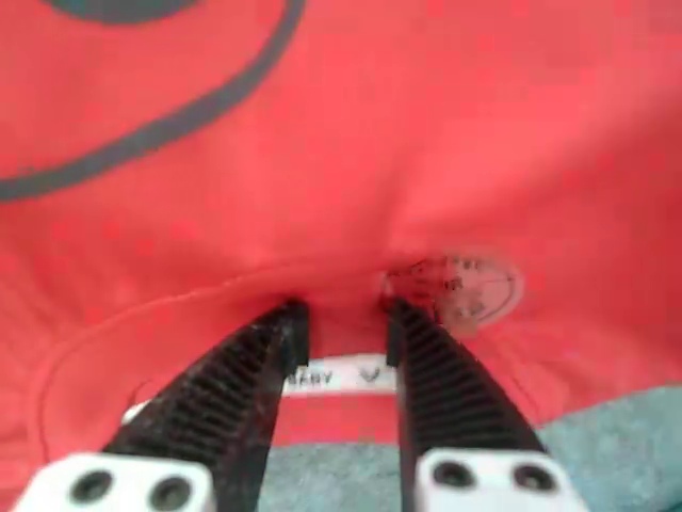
Using depth, how far is the point at <306, 329> from the point at <540, 246>? Write numbers in words.
Answer: six centimetres
Estimate depth: the point at <366, 251>. Write numbers in words.
Answer: twelve centimetres
Distance of the point at <133, 426> from the lens? Write numbers in words.
Answer: nine centimetres
Depth to the point at <306, 329>, please. Write numbers in words.
Answer: twelve centimetres
